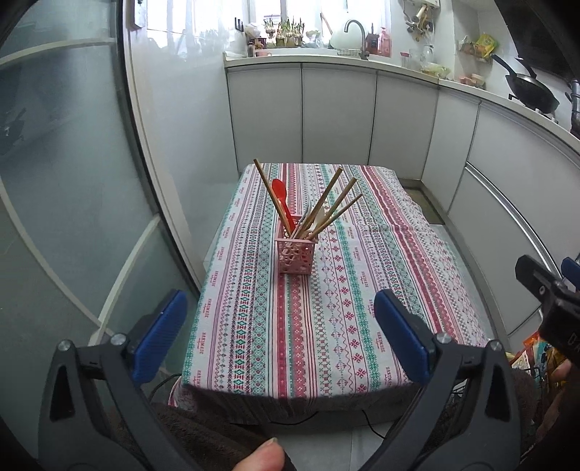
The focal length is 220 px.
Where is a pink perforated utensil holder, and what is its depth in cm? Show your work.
Position in the image: (295, 253)
Opposite edges: (277, 246), (313, 253)
Size in pixels = √((313 - 277)² + (253 - 246)²) = 37 px
Actual size ≈ 6.4 cm
Depth = focal length × actual size / size in pixels = 220 × 6.4 / 37 = 38.1 cm
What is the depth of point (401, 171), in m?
1.240
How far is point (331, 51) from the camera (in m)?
0.883
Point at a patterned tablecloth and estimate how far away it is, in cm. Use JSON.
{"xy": [347, 289], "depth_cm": 39.1}
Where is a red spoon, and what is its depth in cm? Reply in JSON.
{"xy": [281, 195], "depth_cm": 38.9}
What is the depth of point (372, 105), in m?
0.968
